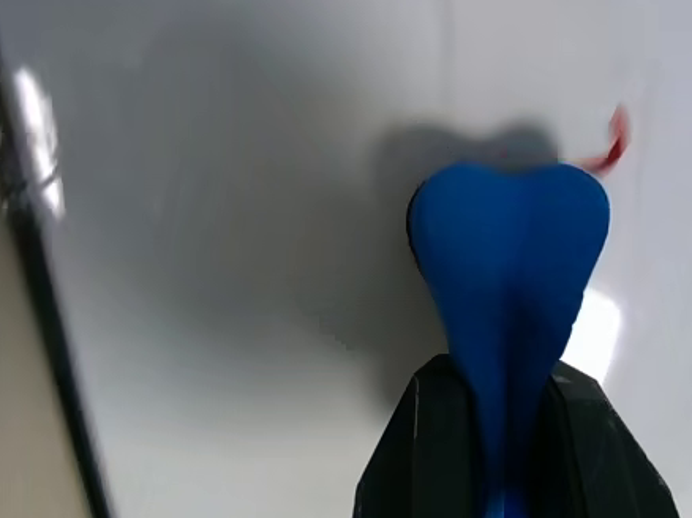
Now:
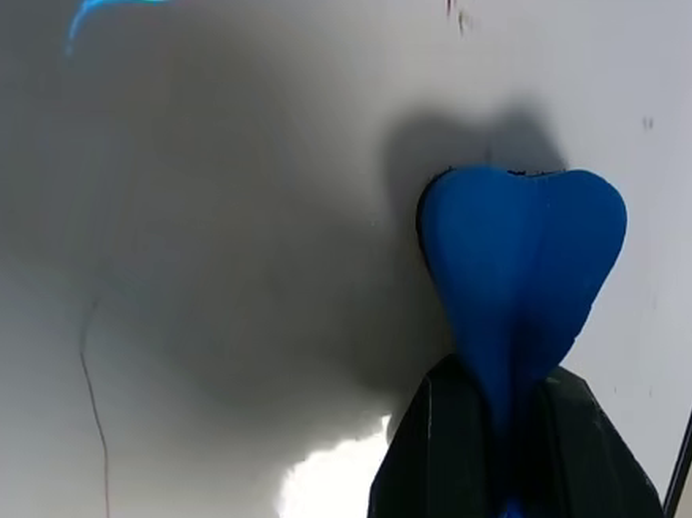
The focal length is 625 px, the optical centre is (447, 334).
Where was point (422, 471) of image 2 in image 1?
on the gripper
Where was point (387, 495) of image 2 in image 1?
on the gripper
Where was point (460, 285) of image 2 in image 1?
moved
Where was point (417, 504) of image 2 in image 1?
on the gripper
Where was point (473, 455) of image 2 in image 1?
on the gripper
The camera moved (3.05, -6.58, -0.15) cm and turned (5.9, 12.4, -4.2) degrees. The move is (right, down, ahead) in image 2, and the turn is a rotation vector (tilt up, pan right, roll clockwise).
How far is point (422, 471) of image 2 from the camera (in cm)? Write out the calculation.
Same point in image 1: it moves with the camera, so can't triangulate
Depth by eye ≈ 8.9 cm
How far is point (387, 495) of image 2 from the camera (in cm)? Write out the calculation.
Same point in image 1: it moves with the camera, so can't triangulate
Depth by eye ≈ 8.6 cm
